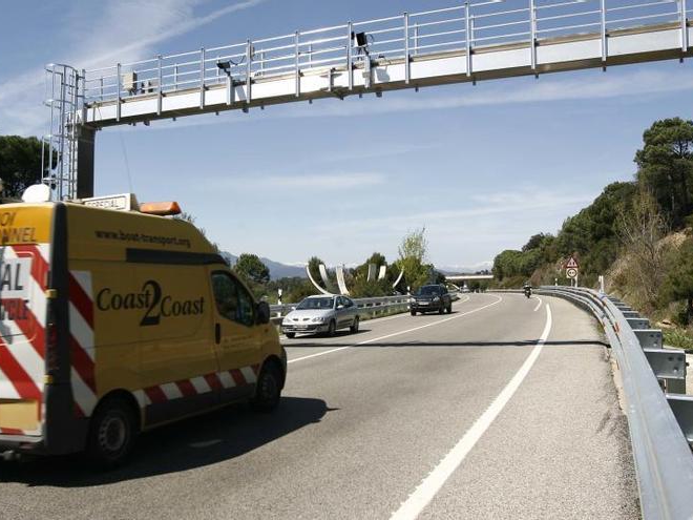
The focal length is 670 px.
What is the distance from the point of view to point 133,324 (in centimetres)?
626

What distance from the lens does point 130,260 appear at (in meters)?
6.37

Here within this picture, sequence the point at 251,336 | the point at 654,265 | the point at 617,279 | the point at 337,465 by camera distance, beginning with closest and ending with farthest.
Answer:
the point at 337,465
the point at 251,336
the point at 654,265
the point at 617,279

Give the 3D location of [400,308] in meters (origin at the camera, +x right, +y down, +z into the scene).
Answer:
(3.16, 2.84, 39.34)

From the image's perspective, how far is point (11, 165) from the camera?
32042 millimetres

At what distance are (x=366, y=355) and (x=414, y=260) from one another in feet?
186

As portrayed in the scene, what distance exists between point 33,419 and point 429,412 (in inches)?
191

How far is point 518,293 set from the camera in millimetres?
80139

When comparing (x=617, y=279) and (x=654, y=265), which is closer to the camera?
(x=654, y=265)

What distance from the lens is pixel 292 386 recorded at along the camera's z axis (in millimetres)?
10836

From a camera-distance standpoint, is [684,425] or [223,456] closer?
[684,425]

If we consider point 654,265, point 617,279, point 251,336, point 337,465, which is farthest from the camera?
point 617,279

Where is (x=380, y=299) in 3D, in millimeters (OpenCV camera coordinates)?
(1779, 2103, 35167)

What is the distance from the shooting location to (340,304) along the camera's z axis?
23426 mm

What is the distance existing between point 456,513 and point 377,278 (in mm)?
48682

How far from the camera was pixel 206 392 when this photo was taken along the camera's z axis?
726cm

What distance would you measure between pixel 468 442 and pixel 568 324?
18833 millimetres

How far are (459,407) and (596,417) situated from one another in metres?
1.67

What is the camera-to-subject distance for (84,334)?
5.70 metres

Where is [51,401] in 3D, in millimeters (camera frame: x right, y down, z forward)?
(-2435, 1173, 5383)

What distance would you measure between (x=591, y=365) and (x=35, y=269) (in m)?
10.6

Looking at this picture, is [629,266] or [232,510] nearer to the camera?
[232,510]

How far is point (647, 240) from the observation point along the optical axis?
30.2m
